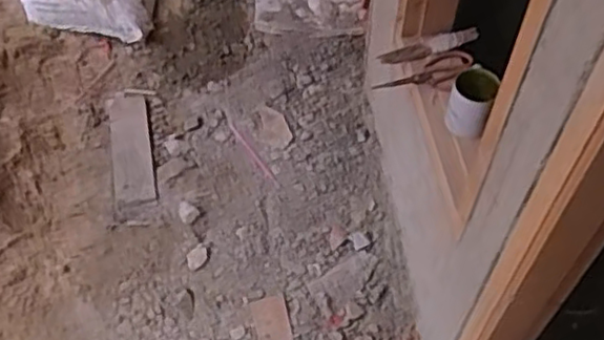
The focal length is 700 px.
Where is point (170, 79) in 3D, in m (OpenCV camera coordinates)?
(-0.392, -0.271, 2.106)

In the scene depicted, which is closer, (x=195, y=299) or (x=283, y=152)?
(x=195, y=299)

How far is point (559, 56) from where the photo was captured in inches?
30.09

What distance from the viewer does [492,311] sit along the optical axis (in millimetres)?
1077

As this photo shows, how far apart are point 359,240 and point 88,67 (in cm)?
99.7

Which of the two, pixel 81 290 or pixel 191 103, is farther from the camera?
pixel 191 103

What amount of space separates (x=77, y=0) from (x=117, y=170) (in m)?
0.596

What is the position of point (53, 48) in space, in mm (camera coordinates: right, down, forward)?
(-760, -370, 2162)

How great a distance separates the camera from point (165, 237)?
1770mm

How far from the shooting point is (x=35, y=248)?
171.0cm

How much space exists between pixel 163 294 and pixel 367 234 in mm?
520

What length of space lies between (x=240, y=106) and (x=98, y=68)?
18.61 inches

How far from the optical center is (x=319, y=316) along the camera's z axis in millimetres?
1652

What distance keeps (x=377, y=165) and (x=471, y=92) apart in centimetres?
66.2

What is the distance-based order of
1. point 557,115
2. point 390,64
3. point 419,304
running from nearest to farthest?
point 557,115
point 390,64
point 419,304

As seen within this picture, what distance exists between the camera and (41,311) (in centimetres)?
162.3

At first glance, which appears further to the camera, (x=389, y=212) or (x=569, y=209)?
(x=389, y=212)

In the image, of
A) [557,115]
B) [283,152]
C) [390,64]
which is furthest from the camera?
[283,152]

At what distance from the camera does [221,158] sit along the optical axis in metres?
1.931

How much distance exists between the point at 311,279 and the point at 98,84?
0.900 m

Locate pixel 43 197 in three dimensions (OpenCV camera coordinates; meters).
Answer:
(-0.662, 0.071, 1.809)

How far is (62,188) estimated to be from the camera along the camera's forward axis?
72.53 inches

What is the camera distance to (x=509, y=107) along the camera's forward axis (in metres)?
0.912
